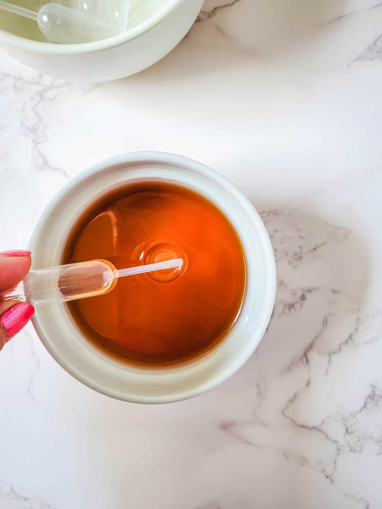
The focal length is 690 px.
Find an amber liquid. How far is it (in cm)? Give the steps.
Pixel: (161, 295)
Endpoints: (145, 183), (173, 363)
Size in pixels = sqrt((173 - 145)**2 + (363 - 183)**2) = 182 px
True size ~ 9.1 cm
Depth = focal length * true size / size in pixels = 690 * 9.1 / 182 = 34.5 cm
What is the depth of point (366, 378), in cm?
35.5
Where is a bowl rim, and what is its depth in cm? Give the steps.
Pixel: (263, 247)
Endpoints: (138, 151), (187, 398)
Size in pixels = sqrt((187 - 138)**2 + (398 - 151)**2) = 252 px
True size ~ 11.1 cm
Depth = focal length * true size / size in pixels = 690 * 11.1 / 252 = 30.4 cm
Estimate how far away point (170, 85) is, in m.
0.35
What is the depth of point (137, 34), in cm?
29.5
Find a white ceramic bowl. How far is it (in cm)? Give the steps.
Pixel: (116, 370)
Endpoints: (137, 152), (169, 400)
Size in pixels = sqrt((169 - 137)**2 + (400 - 152)**2) = 250 px
True size ~ 11.5 cm
Depth = focal length * true size / size in pixels = 690 * 11.5 / 250 = 31.7 cm
